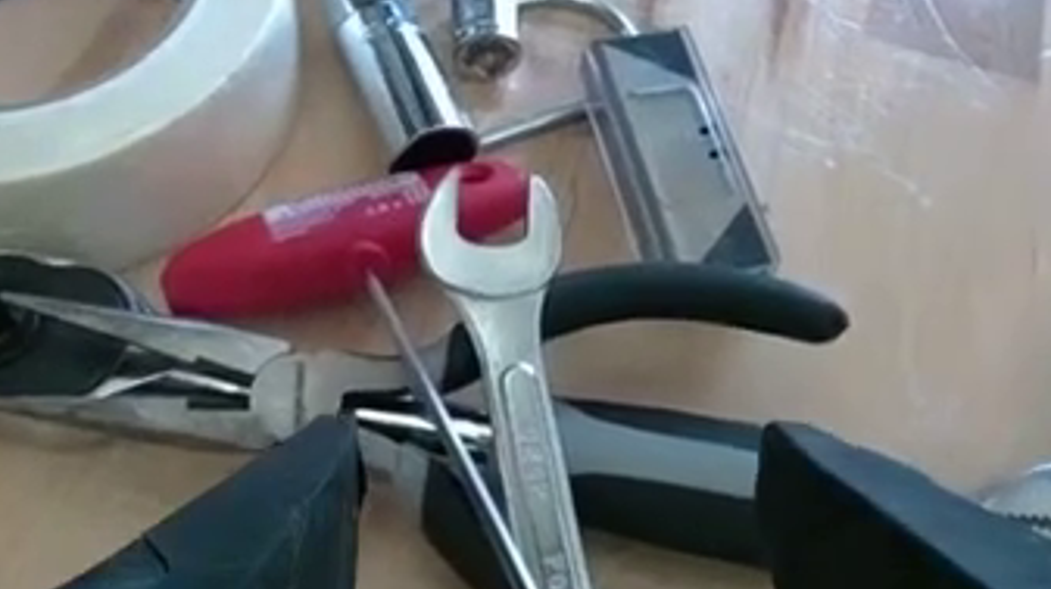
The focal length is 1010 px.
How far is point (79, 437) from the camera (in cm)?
20.9
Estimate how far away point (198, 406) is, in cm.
18.5
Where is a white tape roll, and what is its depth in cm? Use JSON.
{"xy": [29, 23], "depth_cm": 26.7}
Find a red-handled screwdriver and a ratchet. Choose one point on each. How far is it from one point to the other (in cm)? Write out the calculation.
Red-handled screwdriver: pixel (325, 238), depth ~ 21.3 cm
Ratchet: pixel (45, 319), depth ~ 19.6 cm
Gap across the image ~ 5.5 cm
Depth gap = 21.3 - 19.6 = 1.7 cm
Straight-line distance = sqrt(gap across the image**2 + depth gap**2) = sqrt(5.5**2 + 1.7**2) = 5.8 cm
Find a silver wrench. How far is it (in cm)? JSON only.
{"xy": [525, 459], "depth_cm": 17.7}
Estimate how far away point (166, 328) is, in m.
0.190
